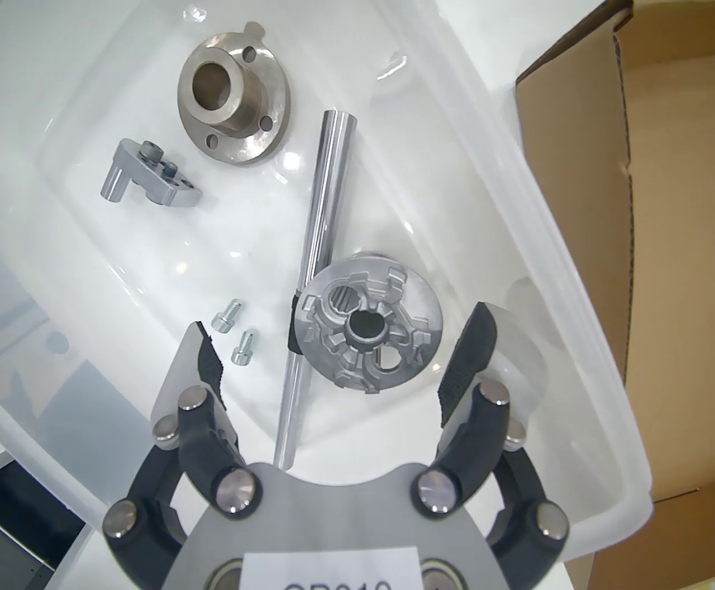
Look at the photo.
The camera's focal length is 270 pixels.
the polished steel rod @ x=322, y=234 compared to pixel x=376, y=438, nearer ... the polished steel rod @ x=322, y=234
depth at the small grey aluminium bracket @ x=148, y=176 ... 13.8 centimeters
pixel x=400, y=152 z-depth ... 13.6 centimeters
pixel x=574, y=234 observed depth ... 9.9 centimeters
